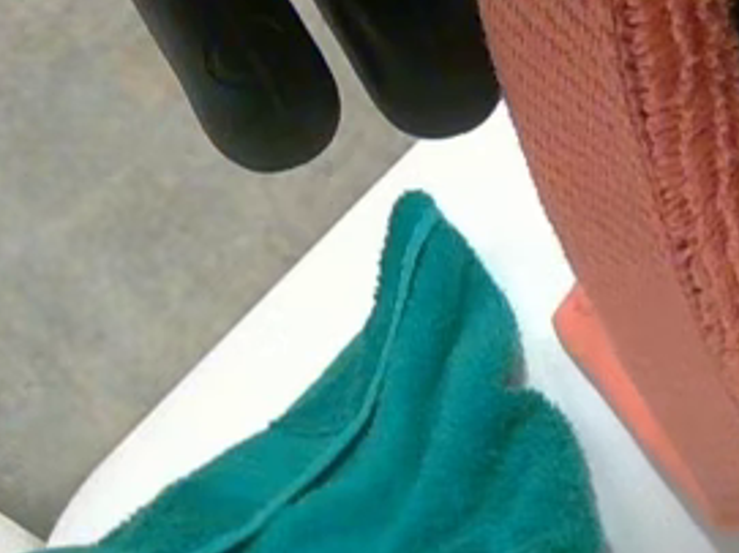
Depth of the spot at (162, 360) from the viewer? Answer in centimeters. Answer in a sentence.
Looking through the camera, the spot at (162, 360) is about 72.6 centimeters away.
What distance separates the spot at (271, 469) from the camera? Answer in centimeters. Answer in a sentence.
The camera is separated from the spot at (271, 469) by 41.9 centimeters.
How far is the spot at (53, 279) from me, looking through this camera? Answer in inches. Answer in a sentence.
From the lens, the spot at (53, 279) is about 27.4 inches away.
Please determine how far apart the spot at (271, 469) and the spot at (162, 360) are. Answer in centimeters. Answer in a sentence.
The estimated distance from the spot at (162, 360) to the spot at (271, 469) is 32.1 centimeters.
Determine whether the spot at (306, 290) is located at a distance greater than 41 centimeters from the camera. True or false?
True.
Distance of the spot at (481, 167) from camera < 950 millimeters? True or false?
True.
